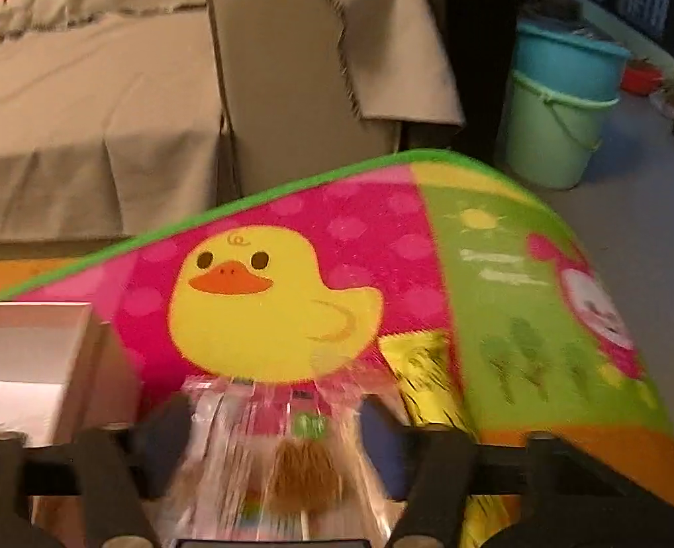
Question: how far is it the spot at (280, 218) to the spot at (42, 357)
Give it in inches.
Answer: The distance is about 7 inches.

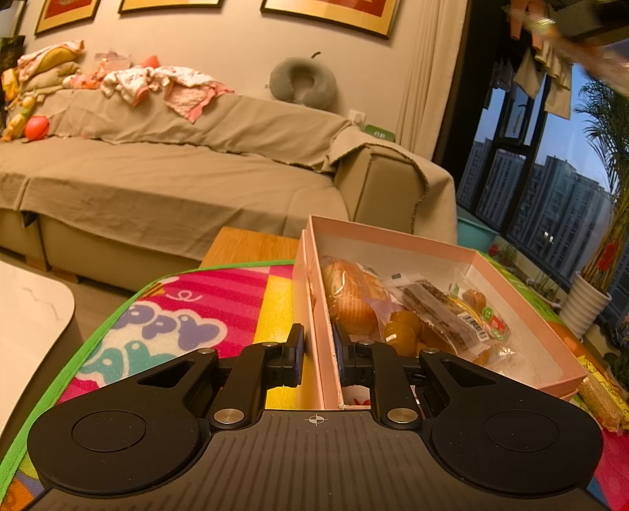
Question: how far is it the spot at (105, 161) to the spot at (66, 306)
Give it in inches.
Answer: The distance is about 29 inches.

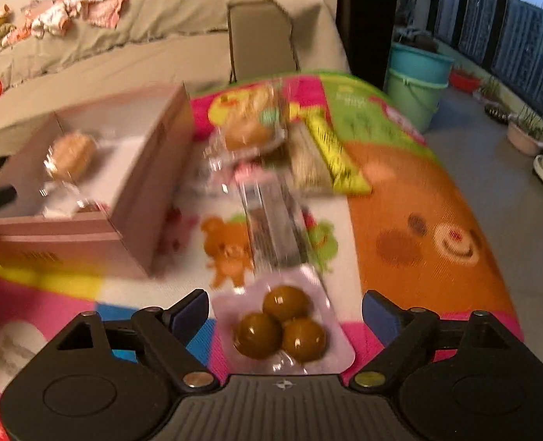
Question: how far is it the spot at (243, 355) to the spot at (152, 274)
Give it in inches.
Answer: The distance is about 4 inches.

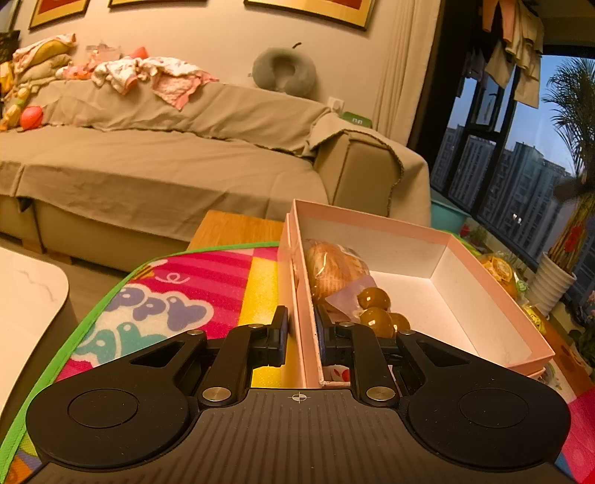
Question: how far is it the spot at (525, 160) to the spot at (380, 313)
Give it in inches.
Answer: The distance is about 118 inches.

